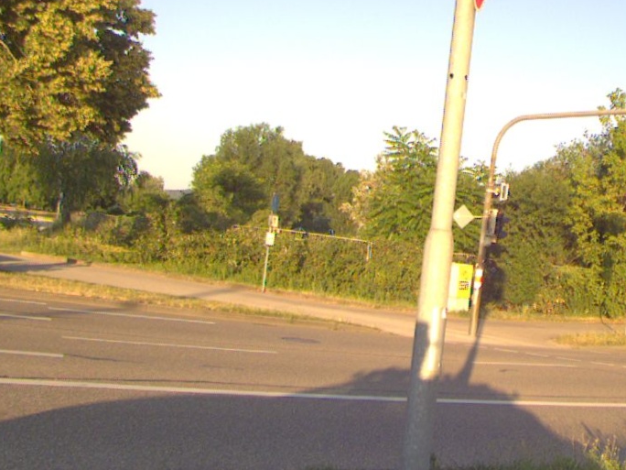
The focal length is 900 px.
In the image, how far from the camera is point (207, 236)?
32.8 m

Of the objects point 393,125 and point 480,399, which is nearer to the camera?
point 480,399

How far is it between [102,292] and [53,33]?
562cm

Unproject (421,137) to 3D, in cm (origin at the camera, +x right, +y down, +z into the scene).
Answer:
(399, -339, 3278)

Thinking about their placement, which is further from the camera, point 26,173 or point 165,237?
point 26,173

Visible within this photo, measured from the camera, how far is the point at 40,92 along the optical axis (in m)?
21.3

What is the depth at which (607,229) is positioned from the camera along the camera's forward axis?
1302 inches

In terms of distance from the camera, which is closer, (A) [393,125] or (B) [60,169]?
(A) [393,125]

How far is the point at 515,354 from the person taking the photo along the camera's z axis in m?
18.7

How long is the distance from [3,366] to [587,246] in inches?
1064

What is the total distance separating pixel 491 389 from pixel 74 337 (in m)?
5.90

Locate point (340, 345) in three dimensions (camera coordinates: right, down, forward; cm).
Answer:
(54, 195, 1658)

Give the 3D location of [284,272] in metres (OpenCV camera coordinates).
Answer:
(-0.87, 1.24, 31.30)

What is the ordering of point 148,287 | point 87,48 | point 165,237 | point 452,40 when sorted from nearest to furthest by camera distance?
point 452,40, point 87,48, point 148,287, point 165,237

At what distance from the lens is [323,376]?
12.0m

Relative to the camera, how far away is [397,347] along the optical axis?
17.3m

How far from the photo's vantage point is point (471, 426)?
351 inches

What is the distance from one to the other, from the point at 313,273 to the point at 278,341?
1437 cm

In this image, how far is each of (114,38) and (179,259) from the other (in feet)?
38.6

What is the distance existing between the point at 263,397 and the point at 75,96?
1647 centimetres

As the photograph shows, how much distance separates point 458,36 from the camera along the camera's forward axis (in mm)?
4749

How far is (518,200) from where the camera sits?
31283mm

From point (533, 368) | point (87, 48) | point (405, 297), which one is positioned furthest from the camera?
point (405, 297)
